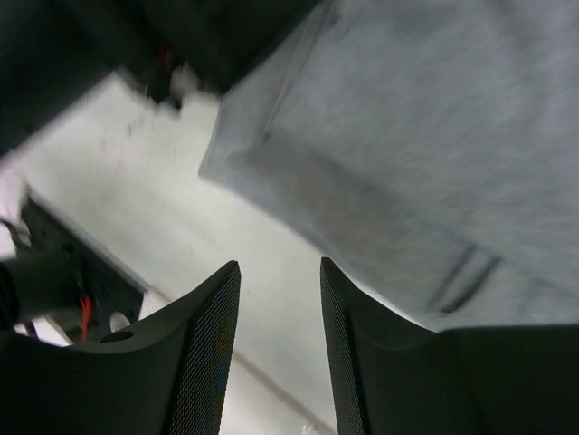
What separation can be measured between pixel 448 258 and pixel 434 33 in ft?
0.341

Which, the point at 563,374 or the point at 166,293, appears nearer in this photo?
the point at 563,374

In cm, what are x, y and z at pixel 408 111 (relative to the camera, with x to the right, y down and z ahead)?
(5.6, -5.2, 16.9)

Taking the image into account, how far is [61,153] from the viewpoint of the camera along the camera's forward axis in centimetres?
34.0

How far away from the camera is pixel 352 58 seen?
0.566 ft

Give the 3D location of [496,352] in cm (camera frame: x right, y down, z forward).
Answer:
(1.9, 1.2, 3.2)

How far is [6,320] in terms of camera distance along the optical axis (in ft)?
0.902

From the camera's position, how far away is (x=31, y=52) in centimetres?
10.7

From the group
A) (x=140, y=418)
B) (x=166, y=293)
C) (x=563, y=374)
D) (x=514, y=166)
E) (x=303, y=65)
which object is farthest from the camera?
(x=166, y=293)

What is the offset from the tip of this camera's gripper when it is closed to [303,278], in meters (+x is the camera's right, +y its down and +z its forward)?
(0.013, 0.018, 0.079)

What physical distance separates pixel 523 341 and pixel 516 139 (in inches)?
5.80

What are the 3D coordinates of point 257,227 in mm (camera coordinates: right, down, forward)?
(-23, 5, 240)

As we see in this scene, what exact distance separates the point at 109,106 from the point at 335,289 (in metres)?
0.277

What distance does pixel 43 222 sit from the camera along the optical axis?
356mm

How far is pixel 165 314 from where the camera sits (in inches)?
3.57

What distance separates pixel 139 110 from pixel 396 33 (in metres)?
0.206

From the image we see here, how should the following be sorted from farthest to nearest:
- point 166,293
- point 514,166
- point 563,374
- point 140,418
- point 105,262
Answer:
point 105,262 → point 166,293 → point 514,166 → point 140,418 → point 563,374

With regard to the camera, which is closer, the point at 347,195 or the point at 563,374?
the point at 563,374

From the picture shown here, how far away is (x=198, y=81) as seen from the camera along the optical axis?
4.75 inches

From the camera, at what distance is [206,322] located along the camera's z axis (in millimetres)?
90

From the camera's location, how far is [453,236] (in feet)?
0.566

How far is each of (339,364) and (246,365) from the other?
0.194 metres

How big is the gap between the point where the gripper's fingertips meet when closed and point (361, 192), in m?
0.072

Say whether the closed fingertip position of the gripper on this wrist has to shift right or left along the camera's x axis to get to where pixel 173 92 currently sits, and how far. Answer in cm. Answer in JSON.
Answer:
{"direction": "left", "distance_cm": 3.7}

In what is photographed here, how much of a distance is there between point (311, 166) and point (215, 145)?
0.251 feet

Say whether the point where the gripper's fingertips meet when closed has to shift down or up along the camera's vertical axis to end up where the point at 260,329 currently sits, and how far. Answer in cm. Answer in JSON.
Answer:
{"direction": "down", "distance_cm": 5.7}

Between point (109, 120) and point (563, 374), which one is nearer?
point (563, 374)
